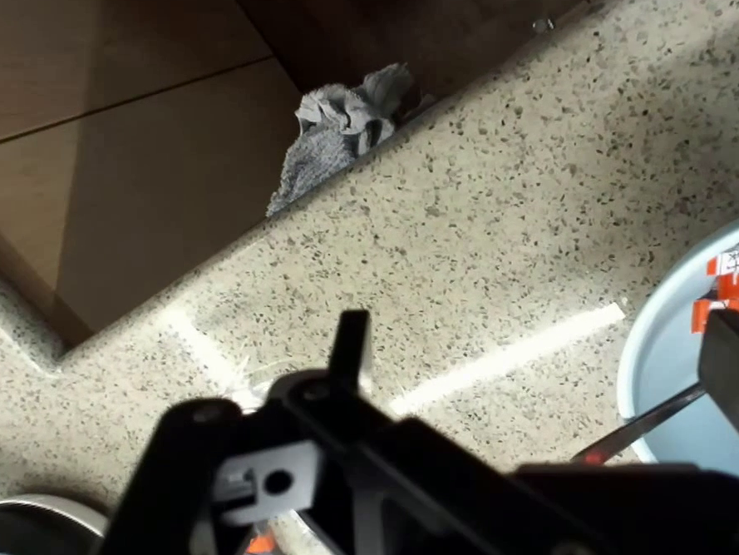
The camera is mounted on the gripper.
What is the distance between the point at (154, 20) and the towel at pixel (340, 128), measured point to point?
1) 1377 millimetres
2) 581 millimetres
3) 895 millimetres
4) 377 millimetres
2
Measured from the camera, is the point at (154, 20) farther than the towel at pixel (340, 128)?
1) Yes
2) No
1
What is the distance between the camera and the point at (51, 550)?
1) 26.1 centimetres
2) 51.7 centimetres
2
